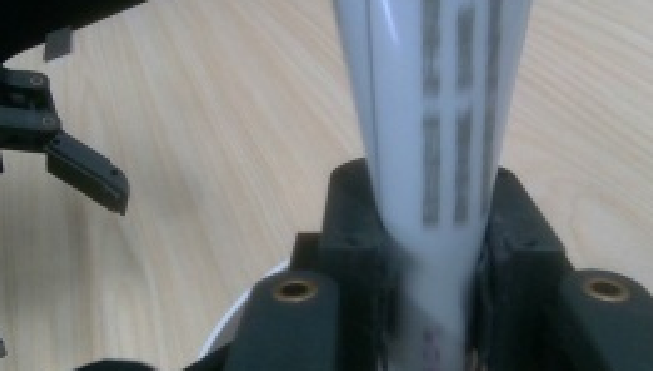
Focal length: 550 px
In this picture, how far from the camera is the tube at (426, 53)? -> 2.4 inches
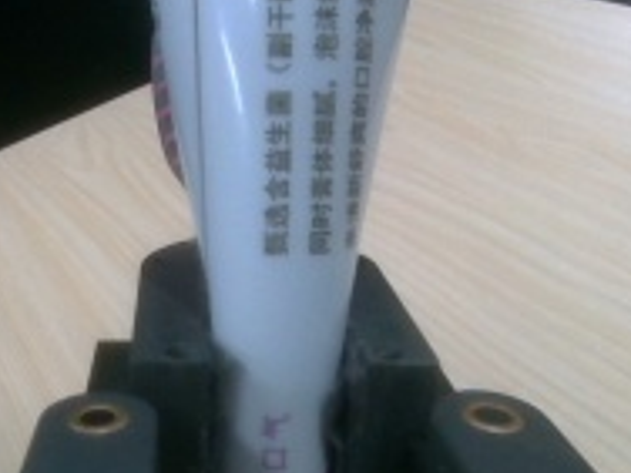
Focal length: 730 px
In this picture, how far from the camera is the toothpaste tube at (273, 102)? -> 2.7 inches
